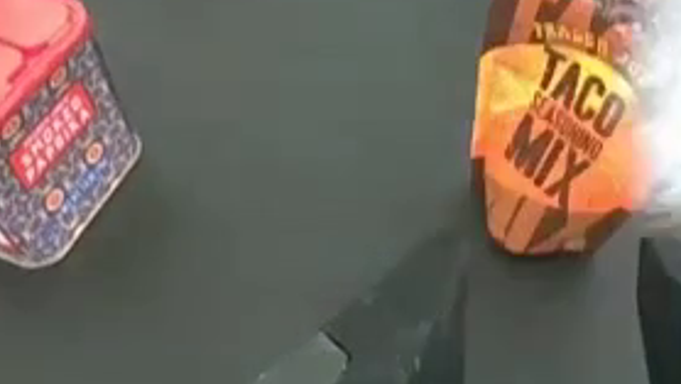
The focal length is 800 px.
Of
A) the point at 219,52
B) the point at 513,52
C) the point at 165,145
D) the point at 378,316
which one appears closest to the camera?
the point at 378,316

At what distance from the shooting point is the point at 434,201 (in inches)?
12.81

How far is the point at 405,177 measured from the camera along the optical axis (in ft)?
1.088

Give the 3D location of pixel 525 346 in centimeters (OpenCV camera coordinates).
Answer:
(6.9, 5.7, 29.1)

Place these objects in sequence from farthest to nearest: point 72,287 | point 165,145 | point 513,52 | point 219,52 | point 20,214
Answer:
point 219,52
point 165,145
point 72,287
point 20,214
point 513,52

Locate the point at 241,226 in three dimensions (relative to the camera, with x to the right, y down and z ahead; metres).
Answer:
(-0.037, 0.013, 0.323)

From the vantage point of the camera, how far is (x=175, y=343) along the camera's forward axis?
0.299 m

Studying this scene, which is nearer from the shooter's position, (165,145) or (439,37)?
(165,145)

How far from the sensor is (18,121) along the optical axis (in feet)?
0.874

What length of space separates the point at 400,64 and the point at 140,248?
0.136 m

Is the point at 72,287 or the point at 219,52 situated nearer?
the point at 72,287

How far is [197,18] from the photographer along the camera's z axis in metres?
0.382

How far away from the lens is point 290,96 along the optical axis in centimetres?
35.6

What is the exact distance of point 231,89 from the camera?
1.180 feet

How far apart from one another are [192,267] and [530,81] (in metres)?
0.144

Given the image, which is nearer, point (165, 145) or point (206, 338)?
point (206, 338)

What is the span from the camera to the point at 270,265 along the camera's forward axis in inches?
12.33

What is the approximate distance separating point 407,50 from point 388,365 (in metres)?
0.310

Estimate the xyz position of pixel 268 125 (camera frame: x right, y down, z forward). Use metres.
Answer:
(-0.029, -0.029, 0.348)

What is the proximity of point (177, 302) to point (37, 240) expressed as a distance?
53 mm

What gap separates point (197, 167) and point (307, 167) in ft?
0.145

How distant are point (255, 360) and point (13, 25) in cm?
13.7

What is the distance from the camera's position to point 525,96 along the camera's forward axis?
276mm
